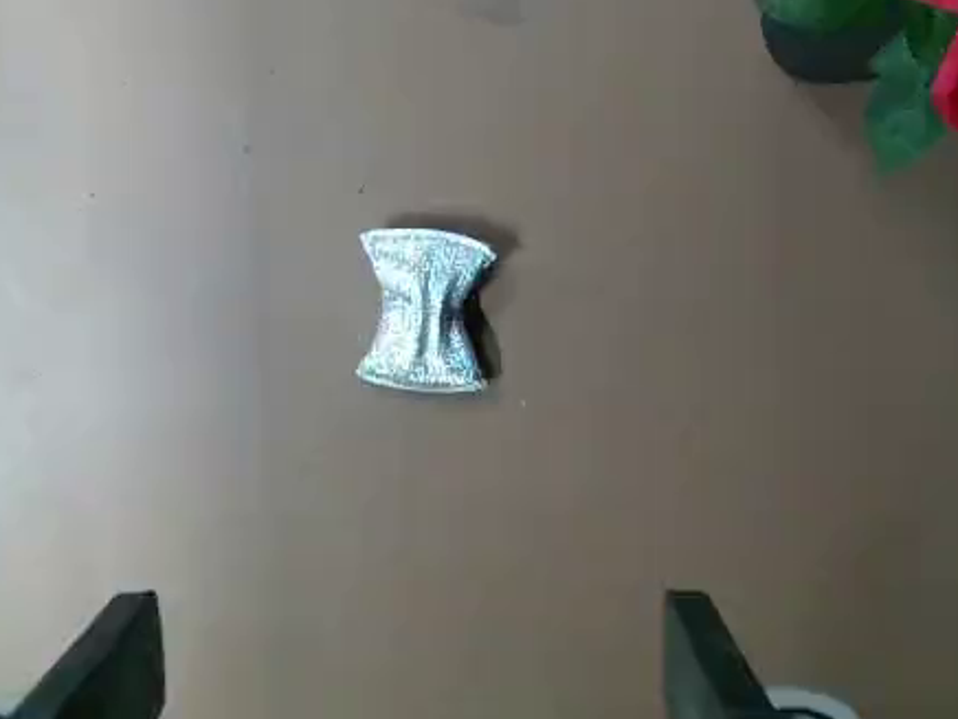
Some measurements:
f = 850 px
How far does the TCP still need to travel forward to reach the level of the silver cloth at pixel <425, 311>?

About 44 cm along the axis.

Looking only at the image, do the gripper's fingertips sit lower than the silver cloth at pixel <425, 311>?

Yes.

